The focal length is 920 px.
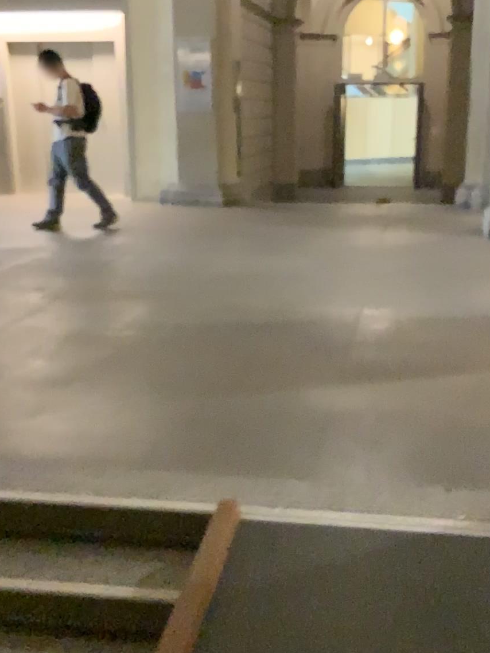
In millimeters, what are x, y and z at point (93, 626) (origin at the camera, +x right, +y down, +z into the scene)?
(-451, 891, 2715)

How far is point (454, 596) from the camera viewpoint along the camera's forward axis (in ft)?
7.97

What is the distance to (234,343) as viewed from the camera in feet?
16.0

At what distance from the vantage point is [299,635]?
90.4 inches

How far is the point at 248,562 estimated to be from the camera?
262cm

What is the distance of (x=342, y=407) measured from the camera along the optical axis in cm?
387

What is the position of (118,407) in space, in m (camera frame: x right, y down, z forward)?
(-0.53, 0.34, 3.91)

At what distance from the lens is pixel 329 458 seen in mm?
3320

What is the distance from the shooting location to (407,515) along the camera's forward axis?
9.41 ft

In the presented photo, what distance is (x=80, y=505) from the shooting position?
2996mm

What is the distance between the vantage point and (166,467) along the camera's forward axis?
3265 mm
